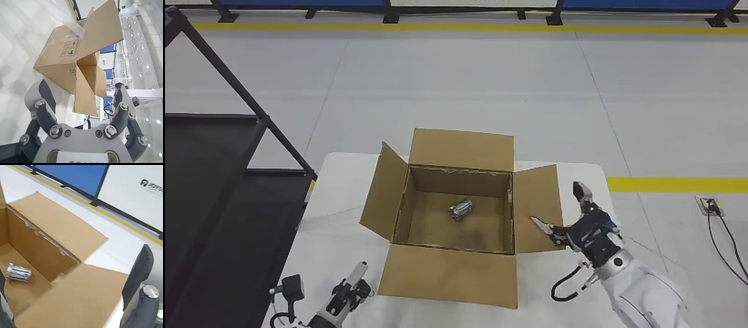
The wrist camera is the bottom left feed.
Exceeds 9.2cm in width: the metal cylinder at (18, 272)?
no
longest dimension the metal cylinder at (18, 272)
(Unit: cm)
roughly 6.8cm
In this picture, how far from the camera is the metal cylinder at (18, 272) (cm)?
roughly 39.9cm
